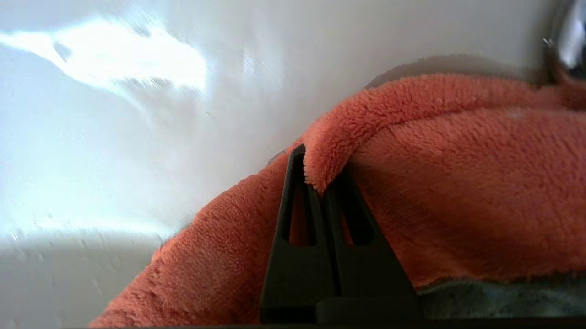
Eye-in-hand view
Prompt: Which is nearer to us in this shot, pixel (75, 50) or pixel (84, 187)?
A. pixel (75, 50) B. pixel (84, 187)
Response: A

Prompt: i need the depth for pixel (138, 244)
A. 31.6 centimetres B. 10.4 centimetres C. 18.1 centimetres D. 5.9 centimetres
Response: C

Prompt: How far away from the viewer does pixel (152, 213) sit?
A. 17.1 centimetres B. 43.8 centimetres C. 27.4 centimetres
Response: A

Prompt: Distance of pixel (138, 244) relative to pixel (84, 187)?
A. 9.7 centimetres B. 19.8 centimetres C. 2.4 centimetres D. 4.8 centimetres
Response: D

Prompt: Camera distance of pixel (137, 232)?
A. 17.9 centimetres B. 8.6 centimetres C. 4.2 centimetres D. 2.0 centimetres
Response: A

Prompt: For this image, determine the depth of pixel (121, 205).
A. 11.8 centimetres B. 17.7 centimetres
Response: B

Prompt: Compute the depth of pixel (90, 176) in camera coordinates.
A. 10.8 centimetres B. 17.6 centimetres C. 28.7 centimetres D. 6.6 centimetres
Response: B

